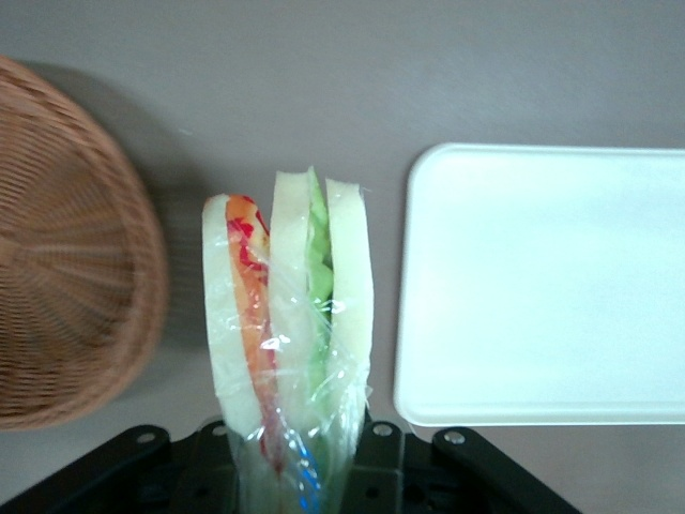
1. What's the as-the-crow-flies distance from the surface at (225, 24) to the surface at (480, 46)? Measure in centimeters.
19.1 centimeters
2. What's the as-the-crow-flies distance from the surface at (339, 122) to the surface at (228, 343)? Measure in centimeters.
25.5 centimeters
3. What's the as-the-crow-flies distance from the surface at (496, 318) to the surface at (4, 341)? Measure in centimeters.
43.3 centimeters
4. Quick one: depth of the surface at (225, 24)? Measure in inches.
11.9 inches
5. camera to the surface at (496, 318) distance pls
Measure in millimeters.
378 millimeters
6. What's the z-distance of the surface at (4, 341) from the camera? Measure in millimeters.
358 millimeters
